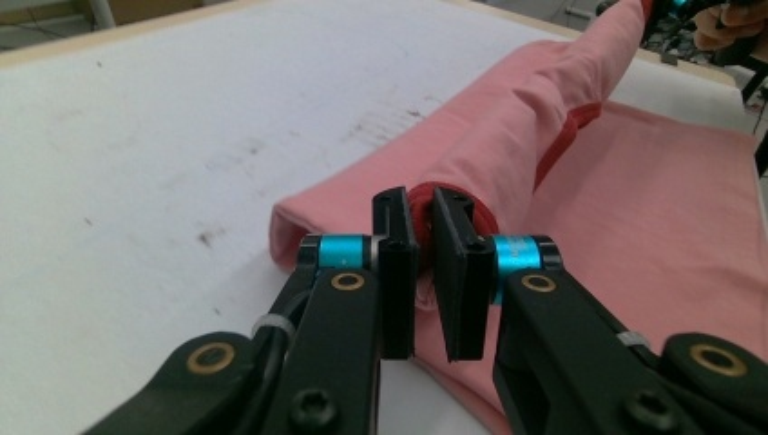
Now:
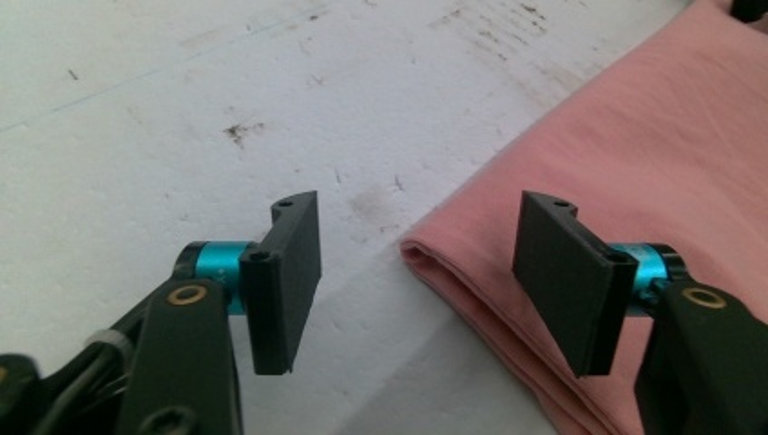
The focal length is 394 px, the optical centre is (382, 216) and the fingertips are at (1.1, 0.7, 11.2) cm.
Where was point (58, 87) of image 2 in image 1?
[79, 232]
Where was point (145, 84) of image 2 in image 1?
[138, 218]
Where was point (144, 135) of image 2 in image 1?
[140, 251]
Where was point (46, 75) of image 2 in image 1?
[70, 226]
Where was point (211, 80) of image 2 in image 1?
[184, 207]
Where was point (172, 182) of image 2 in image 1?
[163, 277]
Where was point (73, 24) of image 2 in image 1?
[85, 188]
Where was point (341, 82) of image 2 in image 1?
[277, 191]
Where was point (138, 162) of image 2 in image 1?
[138, 269]
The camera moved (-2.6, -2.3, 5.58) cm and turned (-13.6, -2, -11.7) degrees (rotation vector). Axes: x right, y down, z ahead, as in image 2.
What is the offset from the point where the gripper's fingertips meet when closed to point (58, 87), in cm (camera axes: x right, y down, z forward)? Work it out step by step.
Same point in image 1: (79, 232)
Lens distortion: small
Without the rotation = (79, 232) rotated by (13.6, 2, 11.7) degrees = (102, 77)
Parallax in x = 102 − 58 = 44 px
Pixels from centre = 102 − 382 = -280 px
Depth = (focal length × move right − pixels from centre × move ahead) ÷ parallax = (394 × (-2.6) − (-280) × 5.58) ÷ 44 = (-1024.4 − (-1562.4)) ÷ 44 = 538 ÷ 44 = 12.2 cm
Right of the camera = (x − centre x) × depth ÷ focal length = (58 − 382) × 12.2 ÷ 394 = -10.0 cm
Down from the camera = (y − centre y) × depth ÷ focal length = (87 − 216) × 12.2 ÷ 394 = -4.0 cm
Offset = (right, down, depth) − fingertips = (-10.0, -4.0, 12.2) − (1.1, 0.7, 11.2) = (-11.1, -4.7, 1.0) cm
Between the fingers? no
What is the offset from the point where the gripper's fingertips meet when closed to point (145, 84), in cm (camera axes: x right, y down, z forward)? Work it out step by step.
Same point in image 1: (138, 218)
Lens distortion: small
Without the rotation = (138, 218) rotated by (13.6, 2, 11.7) degrees = (161, 74)
Parallax in x = 161 − 145 = 16 px
Pixels from centre = 161 − 382 = -221 px
Depth = (focal length × move right − pixels from centre × move ahead) ÷ parallax = (394 × (-2.6) − (-221) × 5.58) ÷ 16 = (-1024.4 − (-1233.18)) ÷ 16 = 208.78 ÷ 16 = 13.0 cm
Right of the camera ≈ -7.9 cm
Down from the camera ≈ -4.5 cm
Offset = (right, down, depth) − fingertips = (-7.9, -4.5, 13.0) − (1.1, 0.7, 11.2) = (-9.0, -5.2, 1.8) cm
Between the fingers? no
